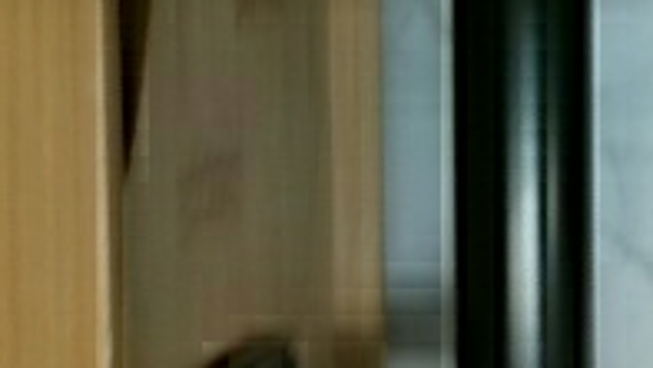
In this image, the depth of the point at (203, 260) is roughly 15.9 centimeters.
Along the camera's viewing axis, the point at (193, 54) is 15.3 centimeters out.
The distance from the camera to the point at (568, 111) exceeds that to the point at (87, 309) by 2.2 centimeters.
